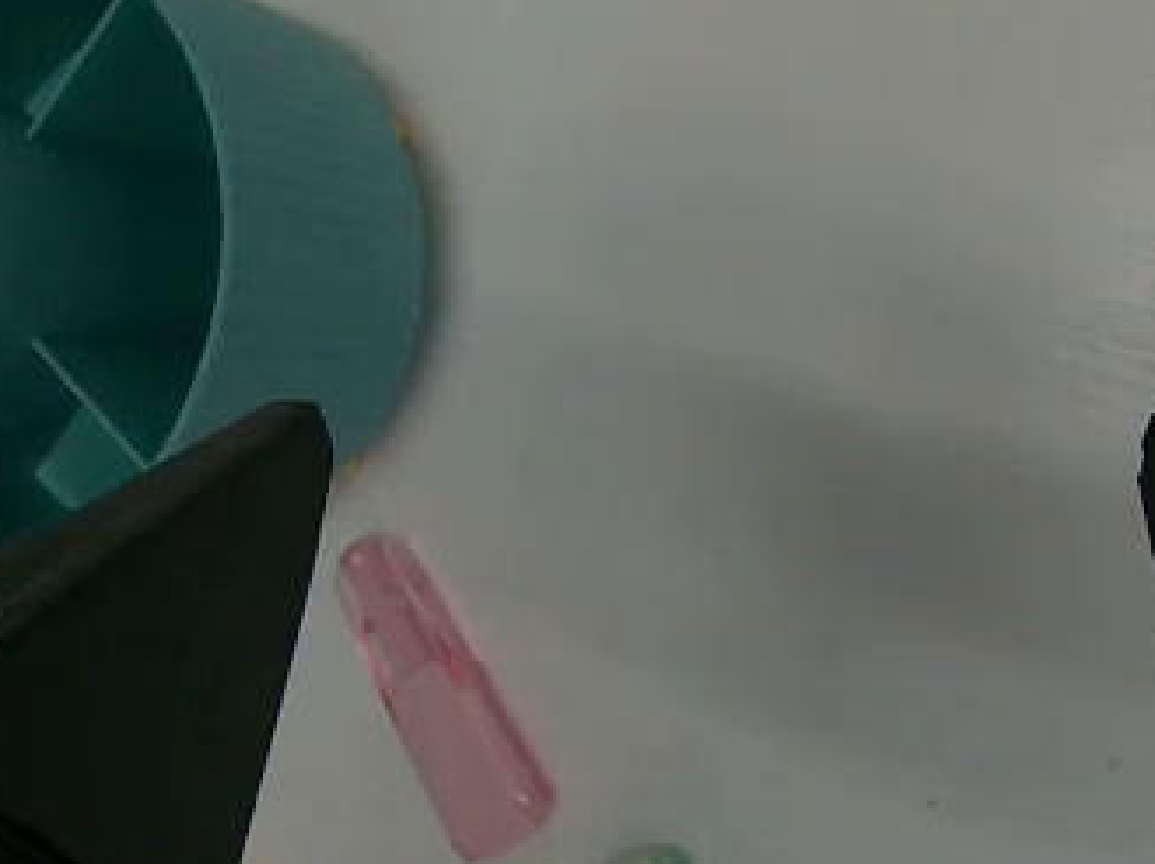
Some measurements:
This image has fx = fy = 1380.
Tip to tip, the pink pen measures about 84 millimeters.
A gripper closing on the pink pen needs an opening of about 27 millimeters.
